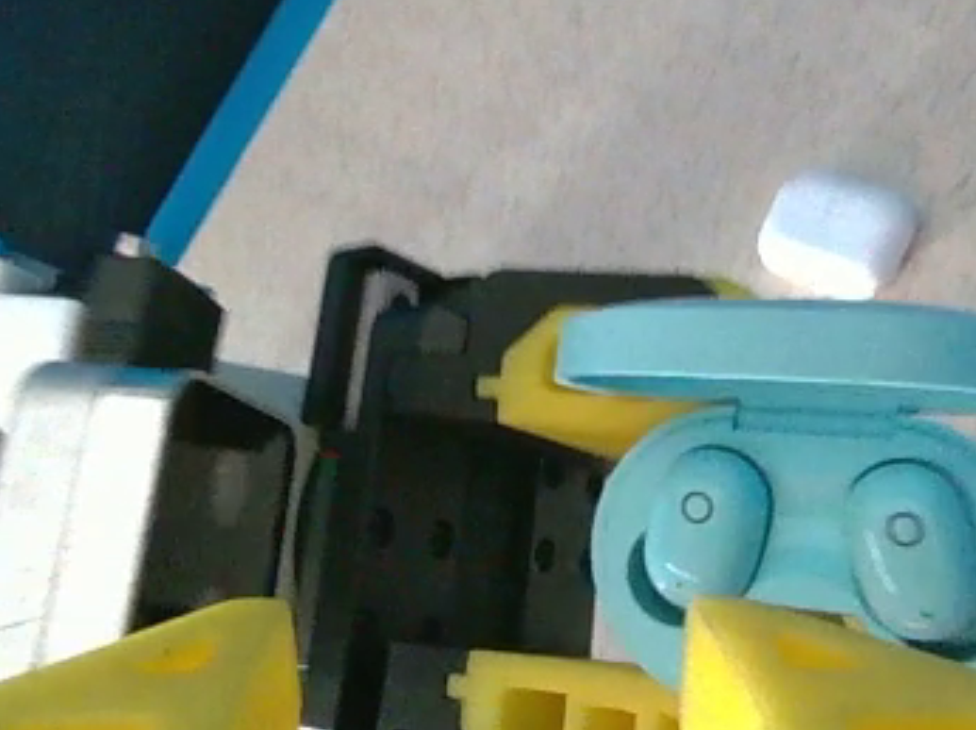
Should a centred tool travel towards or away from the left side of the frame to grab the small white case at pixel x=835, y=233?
Away from

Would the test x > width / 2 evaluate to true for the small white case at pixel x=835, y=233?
Yes

